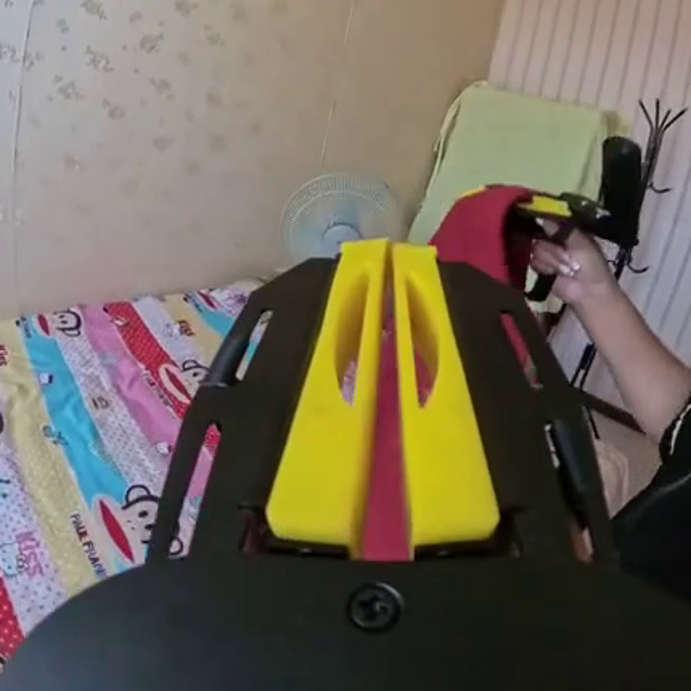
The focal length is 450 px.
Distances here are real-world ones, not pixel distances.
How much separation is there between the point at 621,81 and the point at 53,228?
11.122ft

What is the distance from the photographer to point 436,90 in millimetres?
2666

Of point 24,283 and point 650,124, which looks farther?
point 650,124

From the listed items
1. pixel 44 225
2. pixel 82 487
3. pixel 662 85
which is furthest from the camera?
pixel 662 85

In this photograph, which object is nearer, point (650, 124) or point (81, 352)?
point (81, 352)

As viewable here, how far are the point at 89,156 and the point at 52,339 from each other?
0.743 meters

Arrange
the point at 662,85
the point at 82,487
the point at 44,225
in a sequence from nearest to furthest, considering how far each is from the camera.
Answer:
the point at 82,487
the point at 44,225
the point at 662,85

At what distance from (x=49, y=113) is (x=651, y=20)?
3.509 metres

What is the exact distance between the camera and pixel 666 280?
2.484 meters

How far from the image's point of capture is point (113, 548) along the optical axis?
101.0 cm

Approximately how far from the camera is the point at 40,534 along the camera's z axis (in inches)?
38.01

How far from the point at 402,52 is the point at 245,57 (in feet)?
3.552

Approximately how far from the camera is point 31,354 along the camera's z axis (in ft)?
4.990

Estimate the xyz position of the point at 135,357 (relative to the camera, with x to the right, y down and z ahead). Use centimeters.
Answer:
(-82.5, 7.0, 170.9)

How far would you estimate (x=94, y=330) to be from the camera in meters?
1.774

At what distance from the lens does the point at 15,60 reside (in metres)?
1.183

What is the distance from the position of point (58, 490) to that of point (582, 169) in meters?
2.998

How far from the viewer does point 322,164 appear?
236.0cm

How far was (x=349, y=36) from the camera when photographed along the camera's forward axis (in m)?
2.036

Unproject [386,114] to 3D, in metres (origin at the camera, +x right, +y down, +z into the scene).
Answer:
(0.233, -1.390, 2.500)

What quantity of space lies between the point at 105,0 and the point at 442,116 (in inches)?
90.17

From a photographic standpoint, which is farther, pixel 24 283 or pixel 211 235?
pixel 211 235

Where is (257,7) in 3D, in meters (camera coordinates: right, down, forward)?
(-0.444, -1.498, 1.662)
